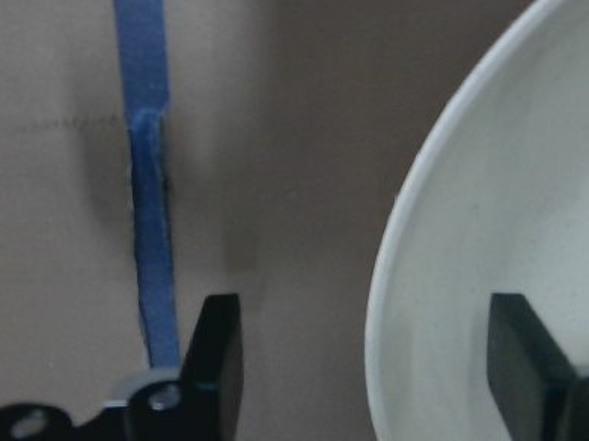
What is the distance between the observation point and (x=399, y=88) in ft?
0.51

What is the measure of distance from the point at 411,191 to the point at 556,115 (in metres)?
0.04

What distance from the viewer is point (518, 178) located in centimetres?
15.6

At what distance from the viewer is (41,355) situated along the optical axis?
180 mm

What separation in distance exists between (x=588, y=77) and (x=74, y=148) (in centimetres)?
11.3

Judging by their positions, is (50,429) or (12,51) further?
(12,51)

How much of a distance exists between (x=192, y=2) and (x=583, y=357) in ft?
0.41

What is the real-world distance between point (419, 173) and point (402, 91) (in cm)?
1.9

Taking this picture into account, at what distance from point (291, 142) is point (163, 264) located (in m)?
0.04

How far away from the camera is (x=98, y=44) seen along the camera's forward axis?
14.7 cm

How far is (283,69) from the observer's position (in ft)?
0.50

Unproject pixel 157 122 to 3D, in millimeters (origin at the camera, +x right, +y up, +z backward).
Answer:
(-30, 22, -155)

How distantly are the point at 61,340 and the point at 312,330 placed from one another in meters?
0.06

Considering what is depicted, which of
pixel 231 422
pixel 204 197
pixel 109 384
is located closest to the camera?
pixel 231 422

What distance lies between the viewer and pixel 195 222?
0.548 ft

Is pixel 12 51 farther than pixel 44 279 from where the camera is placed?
No

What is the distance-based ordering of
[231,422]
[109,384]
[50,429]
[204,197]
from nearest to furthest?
[50,429] < [231,422] < [204,197] < [109,384]

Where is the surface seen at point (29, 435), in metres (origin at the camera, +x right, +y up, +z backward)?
(-0.037, -0.030, -0.103)

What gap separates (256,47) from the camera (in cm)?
15.0

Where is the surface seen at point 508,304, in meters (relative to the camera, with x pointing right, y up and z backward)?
(0.044, -0.017, -0.145)

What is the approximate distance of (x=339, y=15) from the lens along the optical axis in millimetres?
148

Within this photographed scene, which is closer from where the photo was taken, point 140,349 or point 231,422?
point 231,422

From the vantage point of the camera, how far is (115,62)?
0.15m
